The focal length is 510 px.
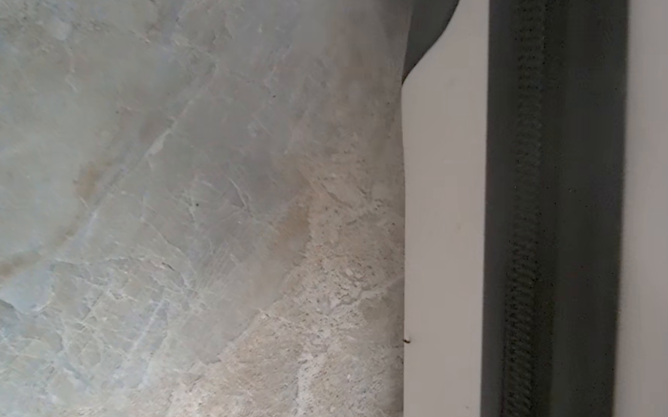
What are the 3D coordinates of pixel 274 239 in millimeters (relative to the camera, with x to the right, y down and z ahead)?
(-24, 13, 209)

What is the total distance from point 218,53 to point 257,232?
66 mm

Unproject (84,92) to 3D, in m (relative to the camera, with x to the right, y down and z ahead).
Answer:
(-0.088, -0.035, 0.201)

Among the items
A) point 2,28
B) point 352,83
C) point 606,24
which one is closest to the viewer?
point 606,24

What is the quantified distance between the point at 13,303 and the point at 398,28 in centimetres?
18.3

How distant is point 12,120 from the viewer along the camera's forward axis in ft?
0.63

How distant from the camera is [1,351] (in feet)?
0.57

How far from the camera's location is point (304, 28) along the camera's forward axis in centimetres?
23.0

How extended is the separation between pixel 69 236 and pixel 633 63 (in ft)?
0.58

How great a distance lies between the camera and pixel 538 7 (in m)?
0.10

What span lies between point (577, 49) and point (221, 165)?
5.71 inches

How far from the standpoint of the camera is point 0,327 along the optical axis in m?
0.18

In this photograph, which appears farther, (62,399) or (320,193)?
(320,193)

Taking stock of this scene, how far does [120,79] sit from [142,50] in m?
0.01

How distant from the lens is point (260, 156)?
0.702 feet

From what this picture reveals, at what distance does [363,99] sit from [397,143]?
22 mm

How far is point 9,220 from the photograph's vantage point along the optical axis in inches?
7.29

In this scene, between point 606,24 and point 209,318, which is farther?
point 209,318

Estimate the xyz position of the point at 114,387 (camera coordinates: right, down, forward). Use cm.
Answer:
(-7.9, 6.1, 18.2)

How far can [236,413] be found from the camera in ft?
0.62

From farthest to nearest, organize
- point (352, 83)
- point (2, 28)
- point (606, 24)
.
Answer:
1. point (352, 83)
2. point (2, 28)
3. point (606, 24)

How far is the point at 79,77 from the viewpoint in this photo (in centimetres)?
20.2
